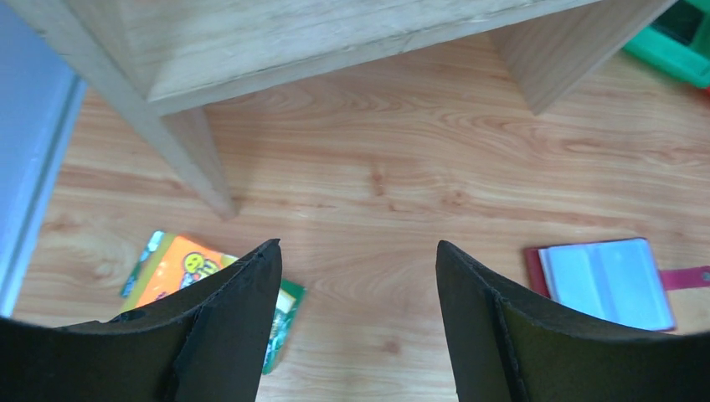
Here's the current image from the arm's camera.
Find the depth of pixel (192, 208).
0.363 m
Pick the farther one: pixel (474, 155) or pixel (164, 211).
Pixel (474, 155)
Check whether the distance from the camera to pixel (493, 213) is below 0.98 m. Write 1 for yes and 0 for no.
1
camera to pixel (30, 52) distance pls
0.371 m
